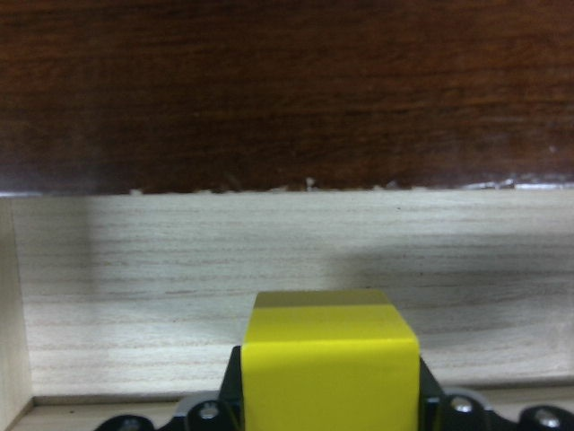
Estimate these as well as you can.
Q1. Give me the depth of the surface at (292, 155). Tell me briefly.
A1. It's roughly 108 millimetres from the lens.

Q2. Work out how far the surface at (83, 114) is from the surface at (326, 236). Tell me briefly.
A2. Around 123 millimetres.

Q3. Of the surface at (410, 413) and the surface at (172, 284), which one is farther from the camera? Tell me briefly.
A3. the surface at (172, 284)

Q4. Tell me how far it is between the surface at (379, 407) and the surface at (172, 284). Tell me briefly.
A4. Somewhere around 121 millimetres.

